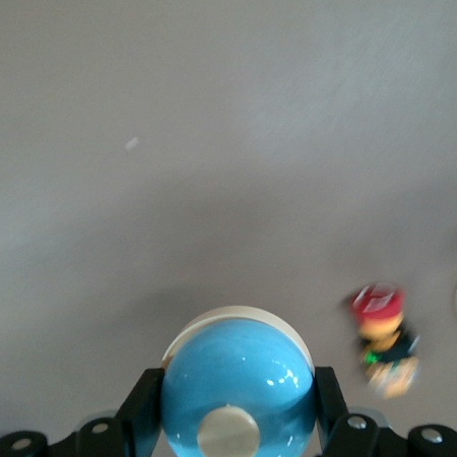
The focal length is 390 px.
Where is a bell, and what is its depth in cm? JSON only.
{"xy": [243, 367], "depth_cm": 13.1}
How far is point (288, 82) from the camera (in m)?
0.278
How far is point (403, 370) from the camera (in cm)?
29.6
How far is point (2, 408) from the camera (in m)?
0.333
